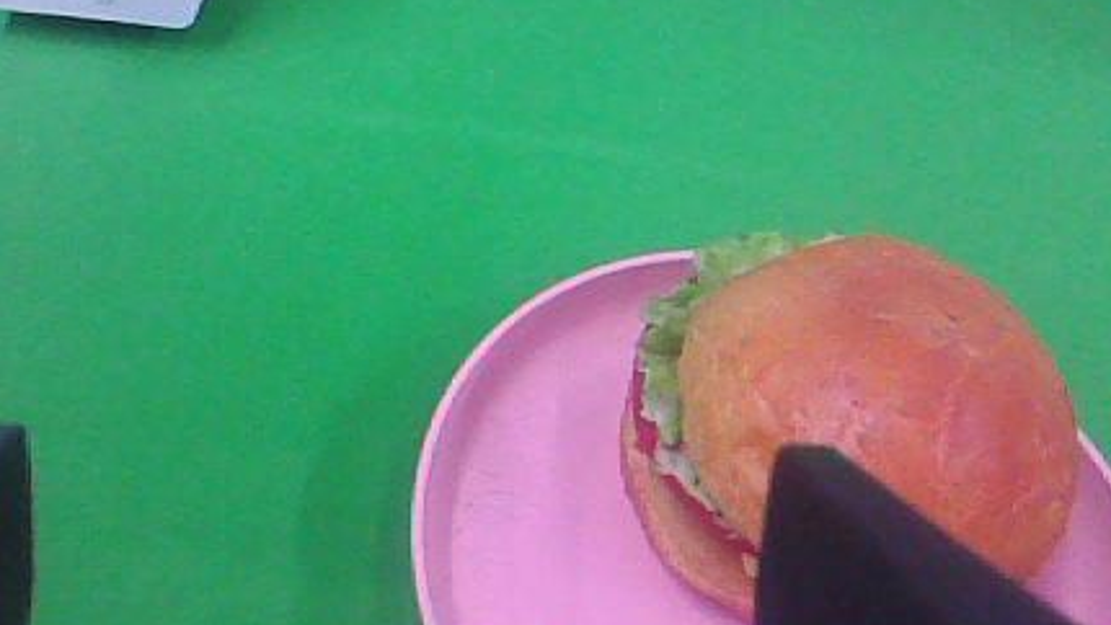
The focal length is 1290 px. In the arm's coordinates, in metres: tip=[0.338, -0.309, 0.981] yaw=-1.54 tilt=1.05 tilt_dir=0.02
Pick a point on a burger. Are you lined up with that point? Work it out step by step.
Burger: pixel (853, 411)
Spot straight below the gripper: below the picture
Gap right in the picture ~ 0.113 m
Gap up in the picture ~ 0.100 m
Picture right, in the arm's axes = (cos(yaw), sin(yaw)) = (cos(-1.54), sin(-1.54)) = (0.031, -1.000)
Picture up, in the arm's axes = (-sin(yaw), cos(yaw)) = (1.000, 0.031)
Move = gap right * picture right + gap up * picture up = 0.113 * (0.031, -1.000) + 0.100 * (1.000, 0.031) = (0.104, -0.110) m
Target = tip + move = (0.338, -0.309) + (0.104, -0.110) = (0.442, -0.419) m
Length of the move = sqrt(0.104**2 + (-0.110)**2) = 0.151 m
Lined up (within 0.02 m)? 0.151 >= 0.02, so no
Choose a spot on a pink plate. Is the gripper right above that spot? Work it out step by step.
Pink plate: pixel (541, 587)
Spot straight below the gripper: below the picture
Gap right in the picture ~ 0.051 m
Gap up in the picture ~ 0.091 m
Picture right, in the arm's axes = (cos(yaw), sin(yaw)) = (cos(-1.54), sin(-1.54)) = (0.031, -1.000)
Picture up, in the arm's axes = (-sin(yaw), cos(yaw)) = (1.000, 0.031)
Move = gap right * picture right + gap up * picture up = 0.051 * (0.031, -1.000) + 0.091 * (1.000, 0.031) = (0.093, -0.048) m
Target = tip + move = (0.338, -0.309) + (0.093, -0.048) = (0.431, -0.357) m
Length of the move = sqrt(0.093**2 + (-0.048)**2) = 0.105 m
Lined up (within 0.02 m)? 0.105 >= 0.02, so no
